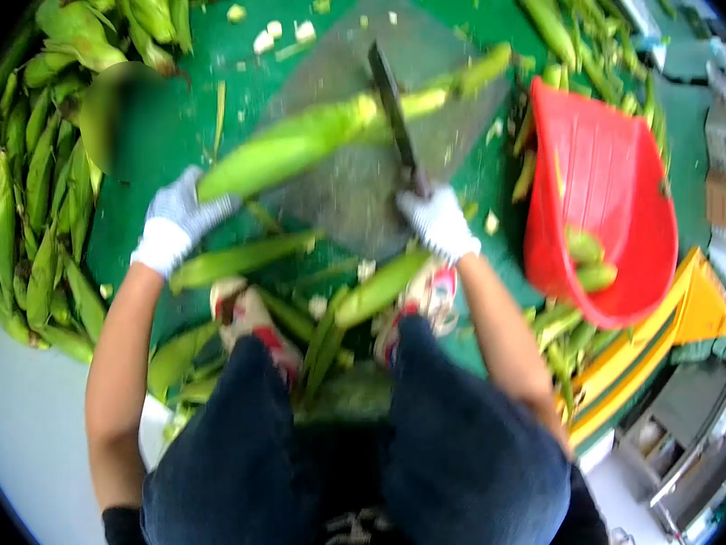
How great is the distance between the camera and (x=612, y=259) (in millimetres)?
545

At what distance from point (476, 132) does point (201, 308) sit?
593 millimetres

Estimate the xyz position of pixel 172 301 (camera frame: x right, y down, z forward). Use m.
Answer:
(-0.368, 0.056, 0.447)

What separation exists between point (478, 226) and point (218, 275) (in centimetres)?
47.0

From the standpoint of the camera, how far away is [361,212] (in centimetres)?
43.3

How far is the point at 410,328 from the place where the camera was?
1.133 ft

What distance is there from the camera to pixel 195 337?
415 millimetres

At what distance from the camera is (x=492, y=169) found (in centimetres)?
45.8

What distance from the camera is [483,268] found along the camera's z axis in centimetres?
31.3

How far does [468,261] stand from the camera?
0.323m

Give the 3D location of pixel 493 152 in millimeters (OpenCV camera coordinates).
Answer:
(241, -223, 447)

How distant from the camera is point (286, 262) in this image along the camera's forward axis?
17.92 inches

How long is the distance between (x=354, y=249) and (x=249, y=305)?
19.9 centimetres

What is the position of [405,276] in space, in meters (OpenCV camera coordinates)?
(0.070, 0.007, 0.459)

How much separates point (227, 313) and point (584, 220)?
2.503 feet

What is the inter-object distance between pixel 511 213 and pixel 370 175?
0.986ft

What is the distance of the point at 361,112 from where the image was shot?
0.338 metres
